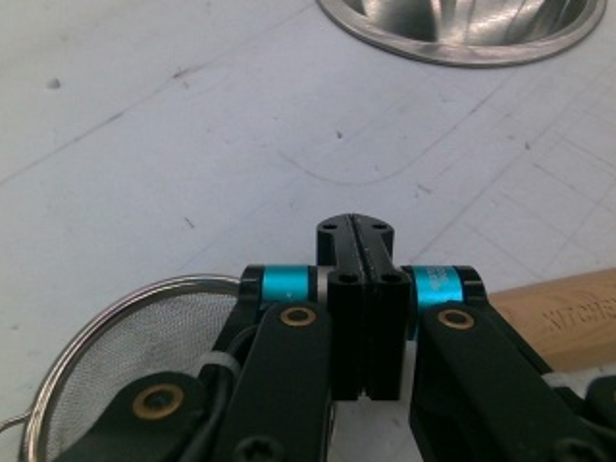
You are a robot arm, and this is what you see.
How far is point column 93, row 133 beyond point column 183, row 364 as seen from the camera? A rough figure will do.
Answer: Roughly 0.07 m
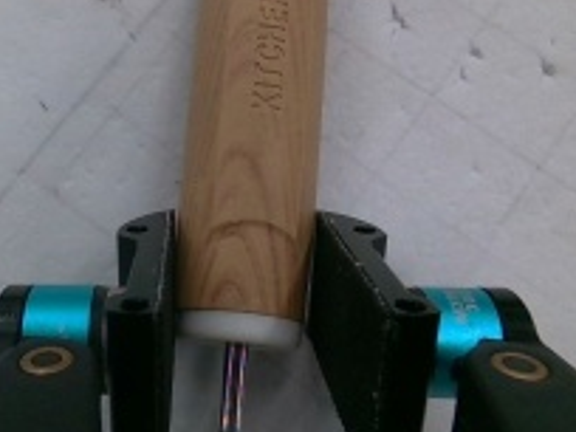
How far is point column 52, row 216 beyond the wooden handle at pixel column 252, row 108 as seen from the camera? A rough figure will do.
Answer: Roughly 0.02 m
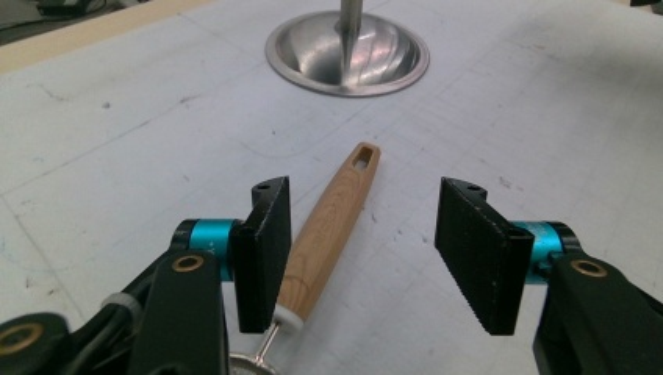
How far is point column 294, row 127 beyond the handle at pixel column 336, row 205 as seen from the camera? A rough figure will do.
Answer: Roughly 0.06 m
